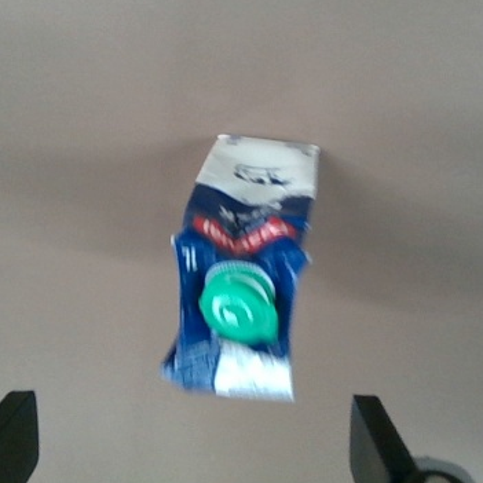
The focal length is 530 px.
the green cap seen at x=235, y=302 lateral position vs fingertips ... 0.012 meters right
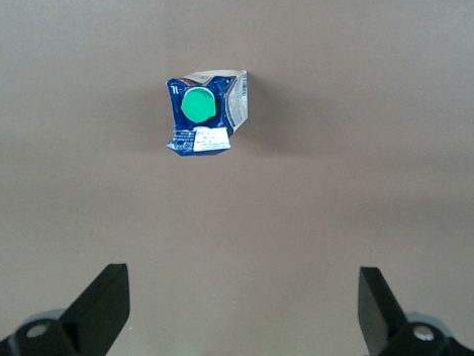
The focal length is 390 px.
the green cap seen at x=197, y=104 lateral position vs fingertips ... 0.059 meters left
